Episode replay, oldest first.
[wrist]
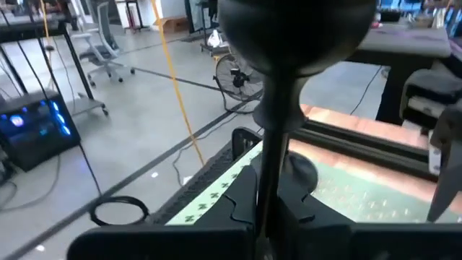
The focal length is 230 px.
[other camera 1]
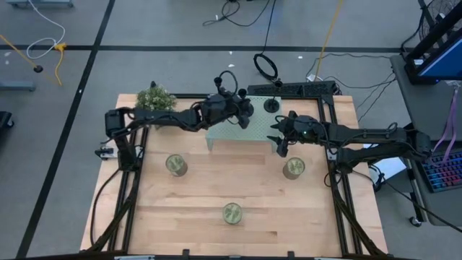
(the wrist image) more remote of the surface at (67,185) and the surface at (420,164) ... The surface at (67,185)
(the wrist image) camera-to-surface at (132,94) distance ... 9.9 ft
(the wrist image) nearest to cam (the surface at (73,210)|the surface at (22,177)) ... The surface at (73,210)
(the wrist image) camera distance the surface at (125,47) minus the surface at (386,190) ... 14.6 ft
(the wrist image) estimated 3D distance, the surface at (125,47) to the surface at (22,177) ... 12.4 ft
